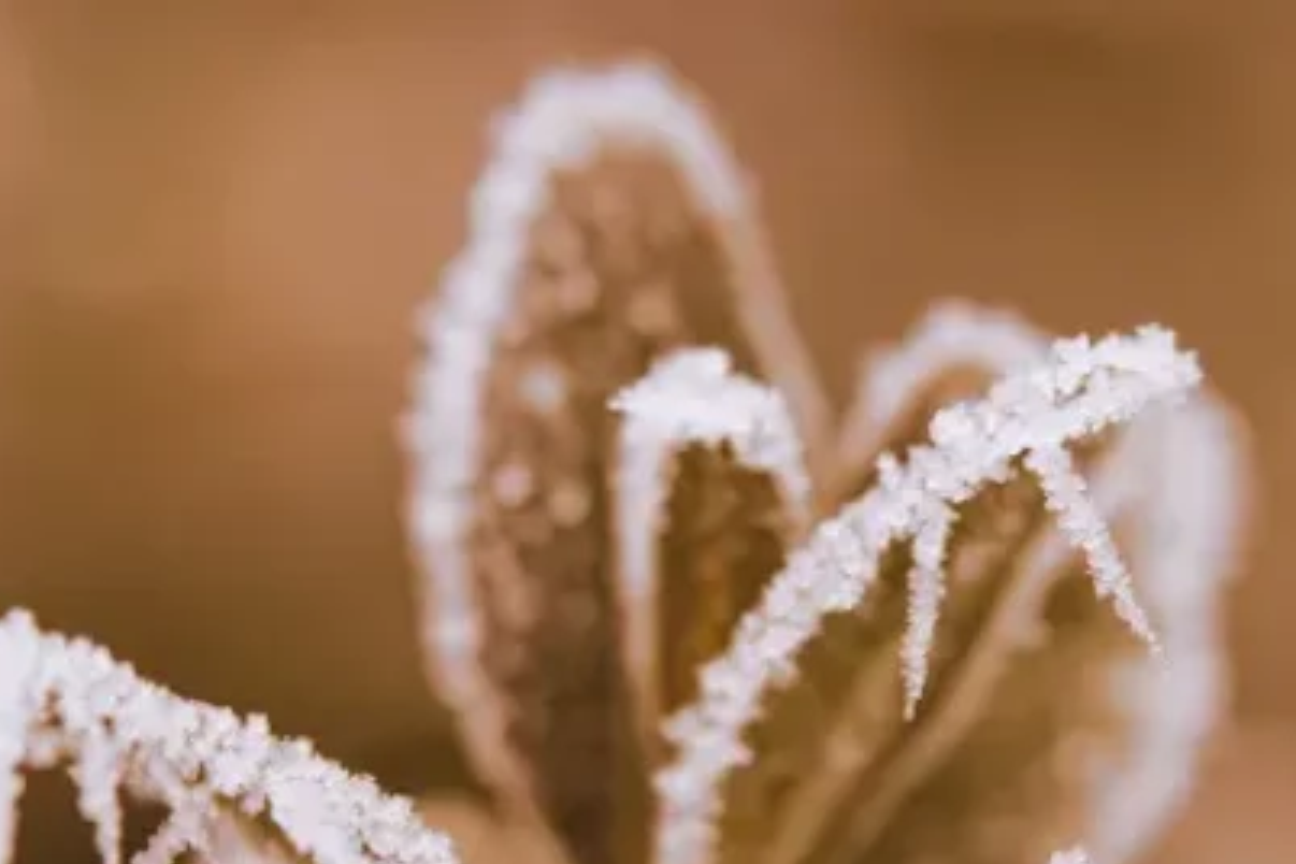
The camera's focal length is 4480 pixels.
(1) Can you measure the spot at pixel column 1194, row 272 to the drooping leaf at column 540, row 427 in inches? Use a full sentence.
Solution: The straight-line distance between the spot at pixel column 1194, row 272 and the drooping leaf at column 540, row 427 is 2.3 inches.
(2) Hey, which is nearer the camera, the drooping leaf at column 540, row 427 or the spot at pixel column 1210, row 172? Use a full sentence.
Solution: Comparing the drooping leaf at column 540, row 427 with the spot at pixel column 1210, row 172, the nearer to the camera is the drooping leaf at column 540, row 427.
(3) depth check: the spot at pixel column 346, row 101 beyond the spot at pixel column 601, row 188? (yes/no)
Solution: yes
(4) How much distance separates the camera from the spot at pixel column 1194, row 272 in inches? Use a full sentence.
Solution: Relative to the camera, the spot at pixel column 1194, row 272 sits at a depth of 7.8 inches.
(5) What's the straight distance from the spot at pixel column 601, row 188 over to the spot at pixel column 1210, row 172 in inches? Use a full sentence.
Solution: The real-world distance between the spot at pixel column 601, row 188 and the spot at pixel column 1210, row 172 is approximately 2.2 inches.
